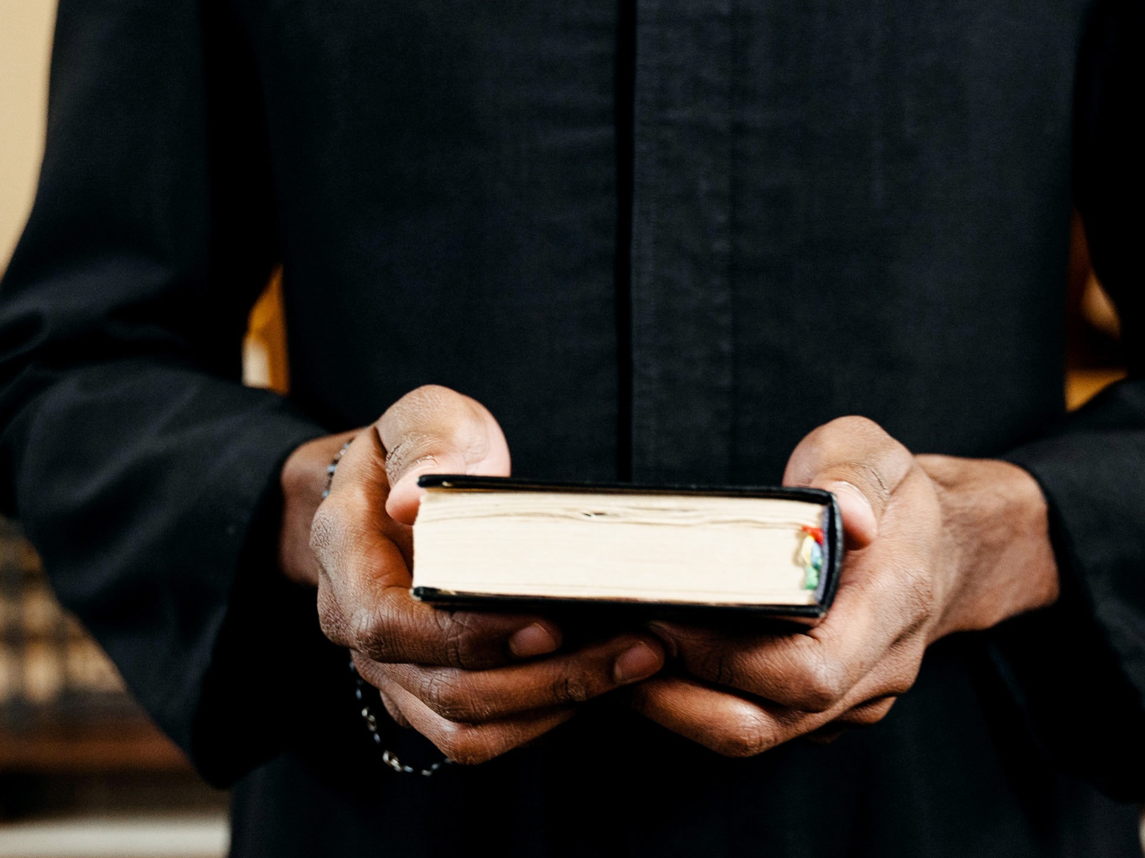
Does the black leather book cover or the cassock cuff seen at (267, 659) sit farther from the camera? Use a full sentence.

In terms of distance to the camera, between the black leather book cover and the cassock cuff seen at (267, 659) the larger belongs to the cassock cuff.

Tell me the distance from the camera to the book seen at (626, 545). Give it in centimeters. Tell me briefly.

The depth of the book seen at (626, 545) is 36.6 cm.

